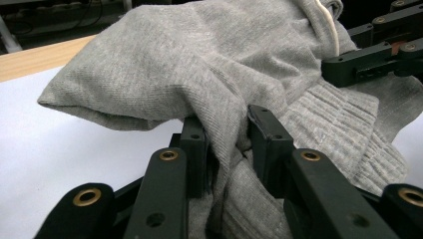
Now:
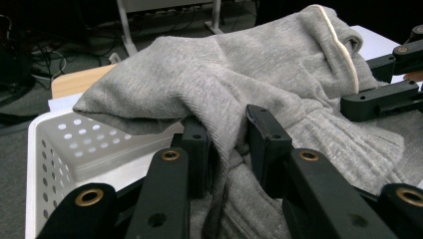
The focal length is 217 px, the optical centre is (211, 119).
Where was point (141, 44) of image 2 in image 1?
[34, 45]
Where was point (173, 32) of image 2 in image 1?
[77, 29]
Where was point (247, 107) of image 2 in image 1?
moved
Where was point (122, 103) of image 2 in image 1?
moved
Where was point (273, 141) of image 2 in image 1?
on the gripper
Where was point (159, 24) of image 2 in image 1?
[58, 20]
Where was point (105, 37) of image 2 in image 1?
out of view
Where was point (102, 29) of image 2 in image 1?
out of view
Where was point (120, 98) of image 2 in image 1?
moved
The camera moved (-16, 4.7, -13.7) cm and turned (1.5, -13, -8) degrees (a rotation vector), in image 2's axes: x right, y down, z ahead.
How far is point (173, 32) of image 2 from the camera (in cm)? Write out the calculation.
In image 1: (77, 29)
Lens distortion: small
Corrected for the turn = (77, 29) rotated by (-1.5, 13, 8) degrees = (150, 31)
Shift in x = 150 - 173 = -23 px
Pixels from centre = 150 - 211 = -61 px
Depth = (focal length * move right - pixels from centre * move ahead) / shift = (217 * (-16) - (-61) * (-13.7)) / (-23) = (-3472 - 835.7) / (-23) = -4307.7 / (-23) = 187.3 cm
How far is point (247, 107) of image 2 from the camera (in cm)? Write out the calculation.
In image 1: it moved, so can't triangulate
Depth by eye: about 11.1 cm
